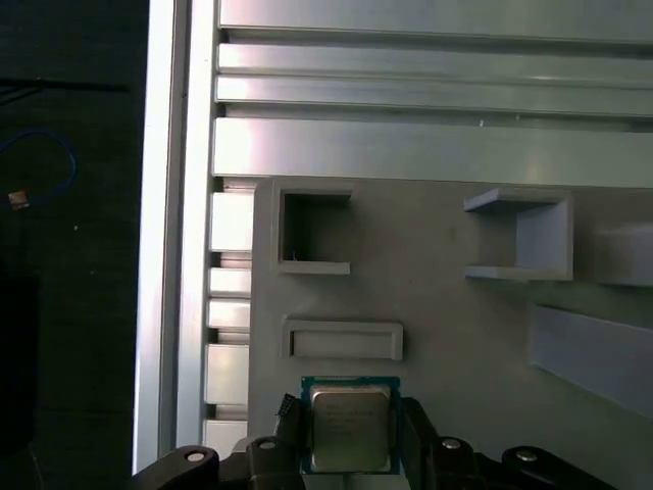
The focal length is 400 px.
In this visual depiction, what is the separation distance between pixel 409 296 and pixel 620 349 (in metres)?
0.090

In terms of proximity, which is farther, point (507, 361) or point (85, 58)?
point (85, 58)

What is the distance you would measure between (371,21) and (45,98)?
120.9 centimetres

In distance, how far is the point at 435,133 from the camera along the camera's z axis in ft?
0.701

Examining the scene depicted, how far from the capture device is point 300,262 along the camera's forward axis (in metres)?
0.167

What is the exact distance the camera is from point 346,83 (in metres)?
0.215

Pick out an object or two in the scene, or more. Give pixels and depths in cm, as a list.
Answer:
- grey tray [449, 327]: 20.5 cm
- cpu [349, 421]: 14.2 cm
- narrow rectangular pocket [342, 340]: 19.5 cm

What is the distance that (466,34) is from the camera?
0.706 feet

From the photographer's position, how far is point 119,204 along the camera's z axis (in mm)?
1074

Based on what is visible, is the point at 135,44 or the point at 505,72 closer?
the point at 505,72

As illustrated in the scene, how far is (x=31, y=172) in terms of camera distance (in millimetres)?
1075

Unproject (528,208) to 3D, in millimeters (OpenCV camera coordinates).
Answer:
(95, -19, 190)

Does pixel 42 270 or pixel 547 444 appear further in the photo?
pixel 42 270

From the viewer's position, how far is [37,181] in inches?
42.31

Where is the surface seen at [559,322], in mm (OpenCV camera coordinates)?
(105, 33, 181)

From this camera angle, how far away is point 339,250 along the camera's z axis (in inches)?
8.09

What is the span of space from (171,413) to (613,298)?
24.0 cm

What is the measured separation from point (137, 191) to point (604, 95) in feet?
3.558
